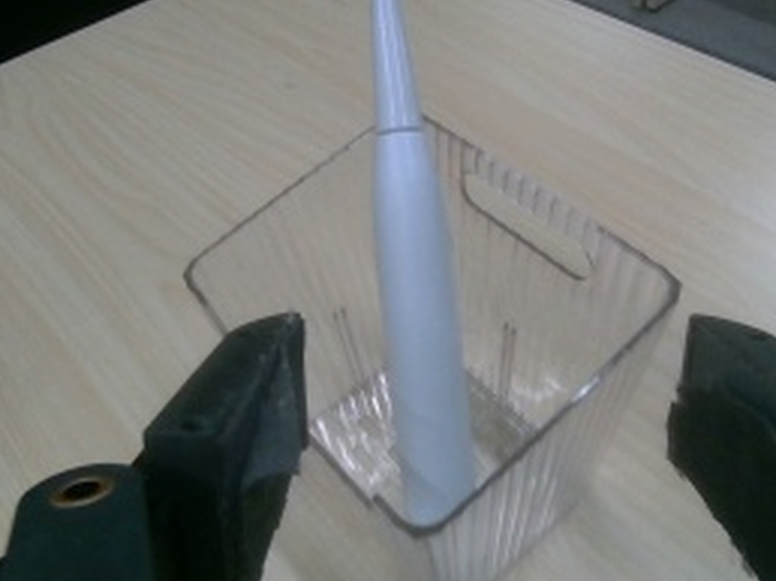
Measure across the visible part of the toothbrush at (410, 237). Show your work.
True size ~ 2.1 cm
Edge pixels: (376, 241), (448, 234)
Apparent size = sqrt((448 - 376)**2 + (241 - 234)**2) = 72 px
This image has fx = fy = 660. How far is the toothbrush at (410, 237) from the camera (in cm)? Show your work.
Distance = focal length * true size / apparent size = 660 * 2.1 / 72 = 19.2 cm
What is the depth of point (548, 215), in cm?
18.6
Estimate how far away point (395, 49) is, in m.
0.195
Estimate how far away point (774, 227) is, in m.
0.329
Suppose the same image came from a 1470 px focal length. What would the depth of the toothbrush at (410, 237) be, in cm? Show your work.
Distance = focal length * true size / apparent size = 1470 * 2.1 / 72 = 42.9 cm
